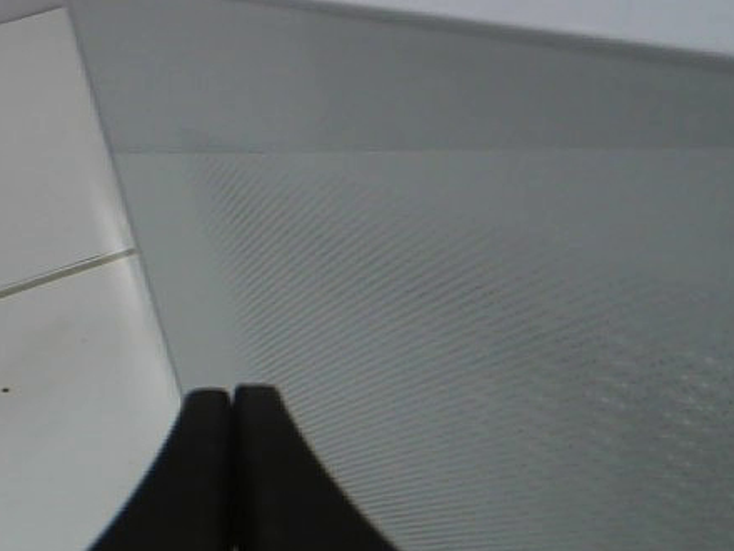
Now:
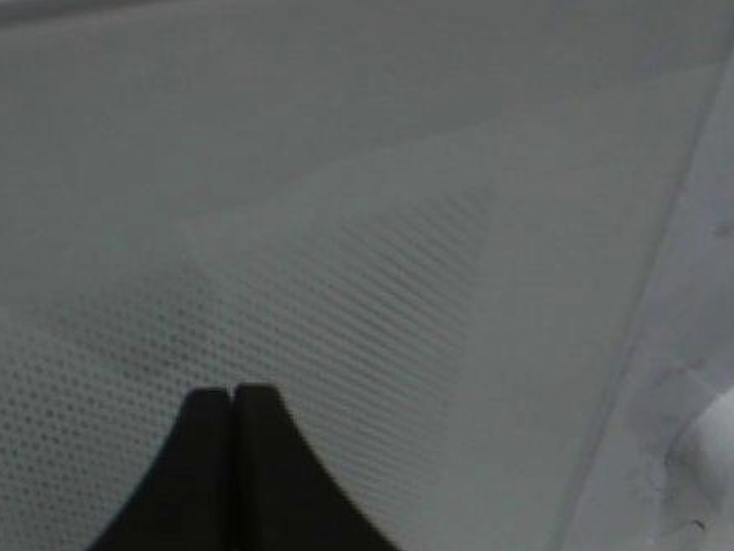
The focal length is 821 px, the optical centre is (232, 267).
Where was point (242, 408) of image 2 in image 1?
on the gripper
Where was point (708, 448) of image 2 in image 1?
out of view
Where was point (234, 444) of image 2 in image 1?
on the gripper
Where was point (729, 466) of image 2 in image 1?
out of view
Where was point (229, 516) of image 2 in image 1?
on the gripper
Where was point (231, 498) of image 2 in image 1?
on the gripper
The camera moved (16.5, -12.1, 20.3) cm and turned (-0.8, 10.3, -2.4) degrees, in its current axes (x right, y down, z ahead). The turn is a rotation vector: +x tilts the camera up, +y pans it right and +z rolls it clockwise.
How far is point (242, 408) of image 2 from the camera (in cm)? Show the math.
Same point in image 1: it moves with the camera, so can't triangulate
Depth by eye ≈ 10.9 cm
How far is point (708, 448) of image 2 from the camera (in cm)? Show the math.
Same point in image 1: out of view, so can't triangulate
Depth by eye ≈ 21.6 cm
